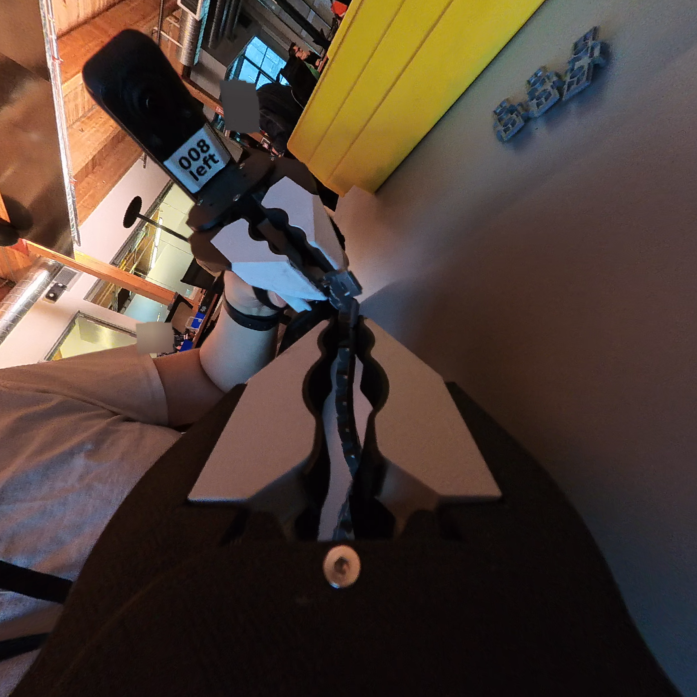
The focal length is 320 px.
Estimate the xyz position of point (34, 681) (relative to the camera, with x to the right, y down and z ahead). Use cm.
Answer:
(-4.2, 4.5, 4.2)

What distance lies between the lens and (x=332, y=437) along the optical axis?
0.723ft

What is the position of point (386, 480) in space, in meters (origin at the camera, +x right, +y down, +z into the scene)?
(0.008, 0.029, 0.070)

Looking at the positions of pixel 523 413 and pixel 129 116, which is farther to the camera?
pixel 129 116

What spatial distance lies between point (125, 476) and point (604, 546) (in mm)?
363

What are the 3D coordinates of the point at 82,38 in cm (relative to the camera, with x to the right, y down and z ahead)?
(-321.1, -373.2, 378.9)

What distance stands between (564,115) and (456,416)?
0.17 metres

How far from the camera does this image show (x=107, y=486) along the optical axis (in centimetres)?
29.2

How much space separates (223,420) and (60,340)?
580.3 centimetres

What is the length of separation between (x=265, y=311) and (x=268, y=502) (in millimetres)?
279

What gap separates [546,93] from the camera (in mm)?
163

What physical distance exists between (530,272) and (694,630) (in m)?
0.12

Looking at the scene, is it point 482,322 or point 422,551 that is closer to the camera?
point 422,551

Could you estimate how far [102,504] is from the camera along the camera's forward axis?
0.28 metres

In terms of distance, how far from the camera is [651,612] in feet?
0.23

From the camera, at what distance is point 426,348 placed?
173 mm

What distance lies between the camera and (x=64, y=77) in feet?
11.56

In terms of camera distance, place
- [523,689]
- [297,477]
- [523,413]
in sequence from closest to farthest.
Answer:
[523,689], [297,477], [523,413]

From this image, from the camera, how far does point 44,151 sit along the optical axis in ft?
9.79

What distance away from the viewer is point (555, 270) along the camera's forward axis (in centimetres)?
12.6

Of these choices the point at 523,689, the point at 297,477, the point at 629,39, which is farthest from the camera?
the point at 629,39

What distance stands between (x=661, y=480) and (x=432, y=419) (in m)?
0.06
